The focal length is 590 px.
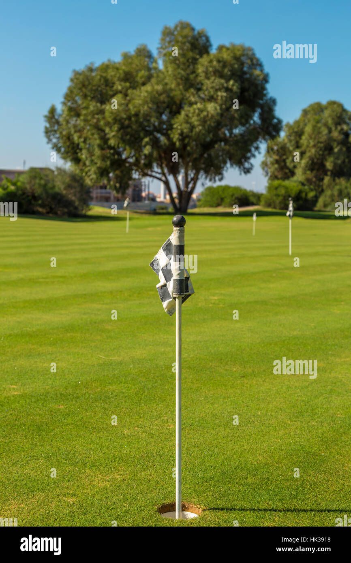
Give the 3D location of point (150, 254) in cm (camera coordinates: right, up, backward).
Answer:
(-91, 100, -2164)

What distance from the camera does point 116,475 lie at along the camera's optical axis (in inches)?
202

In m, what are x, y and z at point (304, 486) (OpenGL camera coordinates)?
(1.10, -1.75, -5.05)

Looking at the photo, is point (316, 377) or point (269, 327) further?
point (269, 327)

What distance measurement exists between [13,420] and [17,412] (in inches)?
8.8

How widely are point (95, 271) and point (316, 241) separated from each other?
17.5 metres

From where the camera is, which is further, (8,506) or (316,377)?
(316,377)

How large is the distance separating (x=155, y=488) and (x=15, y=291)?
9617mm

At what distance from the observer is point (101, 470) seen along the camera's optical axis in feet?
17.1

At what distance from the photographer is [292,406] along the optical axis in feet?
22.7

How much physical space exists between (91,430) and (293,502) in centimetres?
226

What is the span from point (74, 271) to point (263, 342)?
840cm

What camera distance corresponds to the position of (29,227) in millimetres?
37062

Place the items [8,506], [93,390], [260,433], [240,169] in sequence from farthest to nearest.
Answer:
[240,169] > [93,390] > [260,433] > [8,506]

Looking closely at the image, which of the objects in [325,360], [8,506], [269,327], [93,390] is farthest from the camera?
[269,327]

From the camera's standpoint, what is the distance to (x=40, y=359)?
27.8 feet

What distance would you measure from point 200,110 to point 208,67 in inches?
204

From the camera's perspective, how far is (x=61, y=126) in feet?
213

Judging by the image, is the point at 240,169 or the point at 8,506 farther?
the point at 240,169

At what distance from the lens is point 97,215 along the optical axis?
63500 mm

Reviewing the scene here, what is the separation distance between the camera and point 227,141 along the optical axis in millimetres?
59531

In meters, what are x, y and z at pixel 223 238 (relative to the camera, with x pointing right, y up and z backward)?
(2.56, 2.26, -31.22)

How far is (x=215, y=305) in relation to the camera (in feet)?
41.7
